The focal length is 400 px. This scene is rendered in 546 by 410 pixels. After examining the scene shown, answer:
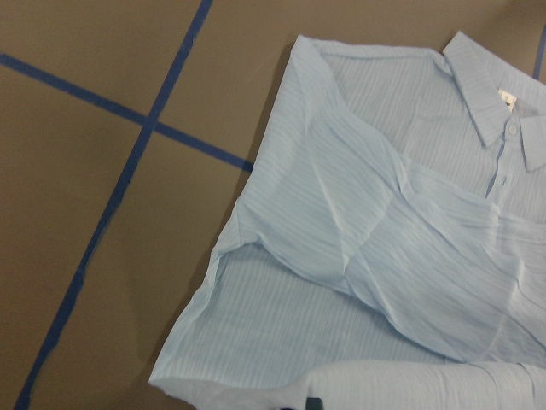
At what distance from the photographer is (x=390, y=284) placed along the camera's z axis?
0.391 meters

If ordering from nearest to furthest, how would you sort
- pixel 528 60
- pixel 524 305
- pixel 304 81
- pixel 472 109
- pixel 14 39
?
1. pixel 14 39
2. pixel 304 81
3. pixel 524 305
4. pixel 472 109
5. pixel 528 60

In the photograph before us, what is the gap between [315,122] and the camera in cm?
39.9

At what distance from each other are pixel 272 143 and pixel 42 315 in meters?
0.242

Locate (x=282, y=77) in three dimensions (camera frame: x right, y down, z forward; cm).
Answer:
(0.9, -13.1, 39.9)

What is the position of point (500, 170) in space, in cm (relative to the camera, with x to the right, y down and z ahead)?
(26.1, -4.3, 45.6)

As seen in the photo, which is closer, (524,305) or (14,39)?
(14,39)

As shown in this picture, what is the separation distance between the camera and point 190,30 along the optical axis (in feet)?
1.244

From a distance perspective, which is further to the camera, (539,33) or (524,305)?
(539,33)

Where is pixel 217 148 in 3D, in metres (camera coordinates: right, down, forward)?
(-0.051, -0.055, 0.368)

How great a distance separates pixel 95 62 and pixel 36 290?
7.82 inches

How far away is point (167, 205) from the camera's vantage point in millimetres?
347

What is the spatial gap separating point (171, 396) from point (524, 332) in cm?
36.7

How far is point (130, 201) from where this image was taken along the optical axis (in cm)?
33.9

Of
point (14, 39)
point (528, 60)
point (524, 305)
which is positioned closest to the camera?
point (14, 39)

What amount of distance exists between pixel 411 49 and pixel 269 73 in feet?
0.578

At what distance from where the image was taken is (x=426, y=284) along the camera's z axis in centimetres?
40.3

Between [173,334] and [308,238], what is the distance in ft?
0.477

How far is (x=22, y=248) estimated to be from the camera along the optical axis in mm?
311

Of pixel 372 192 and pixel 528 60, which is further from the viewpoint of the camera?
pixel 528 60

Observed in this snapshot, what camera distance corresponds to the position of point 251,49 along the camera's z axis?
394 millimetres

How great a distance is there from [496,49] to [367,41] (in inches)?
7.14

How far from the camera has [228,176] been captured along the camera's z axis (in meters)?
0.366
